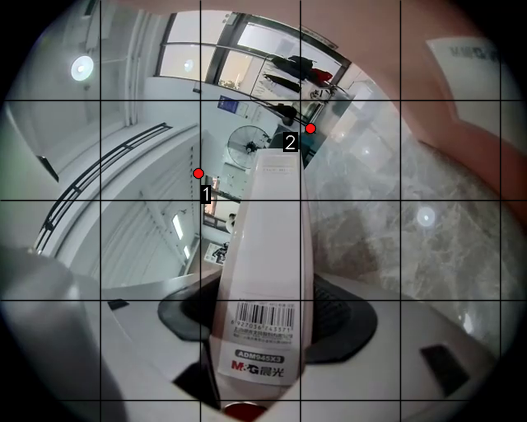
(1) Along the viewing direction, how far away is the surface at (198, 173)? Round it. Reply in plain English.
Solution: Roughly 3.5 m from the viewpoint.
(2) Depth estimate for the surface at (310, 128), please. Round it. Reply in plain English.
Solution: Approximately 2.4 m.
